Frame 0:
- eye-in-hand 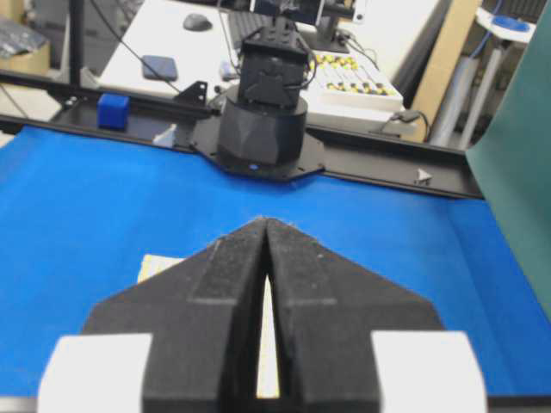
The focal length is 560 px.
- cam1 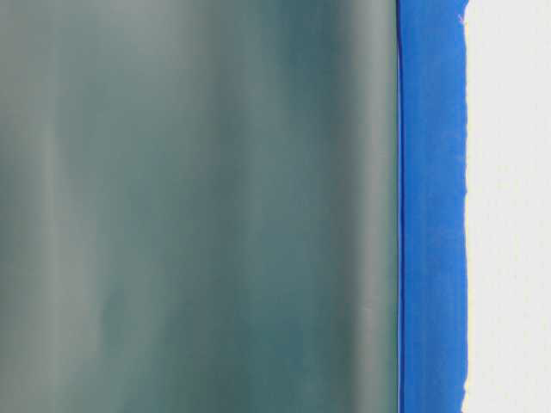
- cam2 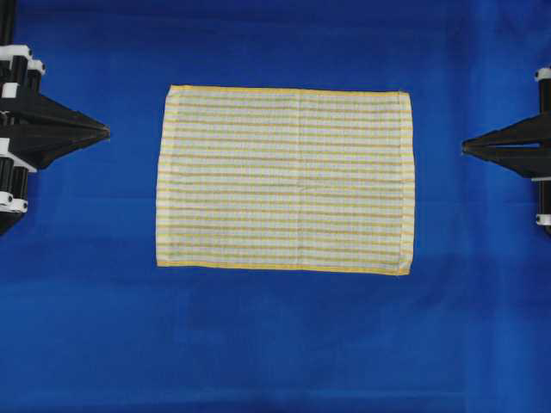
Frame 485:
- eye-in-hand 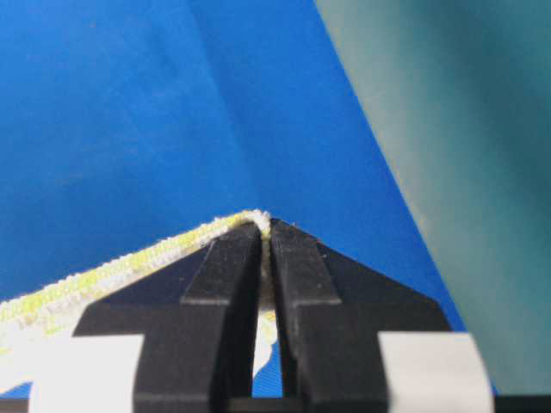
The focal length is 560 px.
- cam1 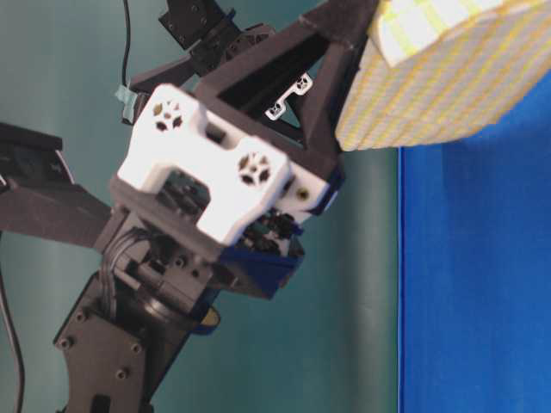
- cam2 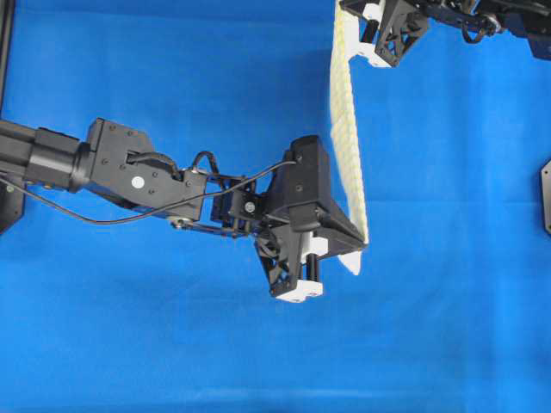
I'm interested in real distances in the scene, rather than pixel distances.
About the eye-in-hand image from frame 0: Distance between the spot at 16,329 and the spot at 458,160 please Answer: approx 0.650 m
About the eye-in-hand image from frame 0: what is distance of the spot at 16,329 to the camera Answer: Close to 0.452 m.
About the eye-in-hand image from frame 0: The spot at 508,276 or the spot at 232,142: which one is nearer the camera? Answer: It's the spot at 508,276.
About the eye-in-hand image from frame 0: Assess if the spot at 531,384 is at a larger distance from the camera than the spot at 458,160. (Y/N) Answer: N
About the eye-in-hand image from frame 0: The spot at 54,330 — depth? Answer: About 0.454 m from the camera.
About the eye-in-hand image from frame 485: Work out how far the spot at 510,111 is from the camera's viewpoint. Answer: That's 0.332 m.
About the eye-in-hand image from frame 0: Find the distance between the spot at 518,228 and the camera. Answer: 0.589 m or so.
